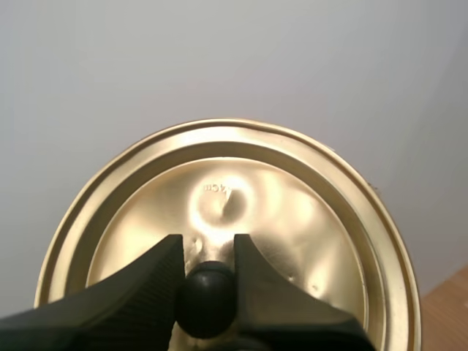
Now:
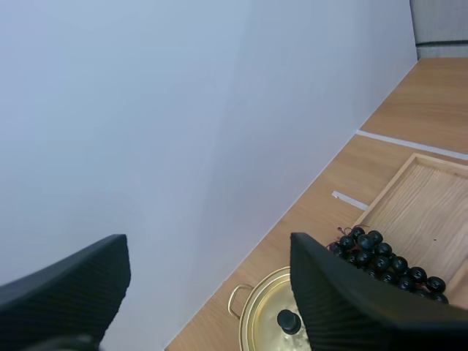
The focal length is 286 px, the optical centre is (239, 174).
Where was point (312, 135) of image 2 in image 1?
[448, 250]
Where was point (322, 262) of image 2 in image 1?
on the gripper
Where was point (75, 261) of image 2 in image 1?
on the gripper
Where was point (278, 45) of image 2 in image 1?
[430, 178]
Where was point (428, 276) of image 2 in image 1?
out of view
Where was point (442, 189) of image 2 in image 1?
out of view
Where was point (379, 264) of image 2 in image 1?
out of view
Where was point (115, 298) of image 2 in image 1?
on the gripper
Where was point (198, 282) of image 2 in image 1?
out of view
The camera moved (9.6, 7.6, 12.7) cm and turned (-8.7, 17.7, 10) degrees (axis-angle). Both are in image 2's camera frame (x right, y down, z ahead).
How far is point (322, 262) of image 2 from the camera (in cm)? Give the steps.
Same point in image 1: it moves with the camera, so can't triangulate
Depth ≈ 8.3 cm
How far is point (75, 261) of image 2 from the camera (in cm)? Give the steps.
Same point in image 1: it moves with the camera, so can't triangulate
Depth ≈ 8.6 cm
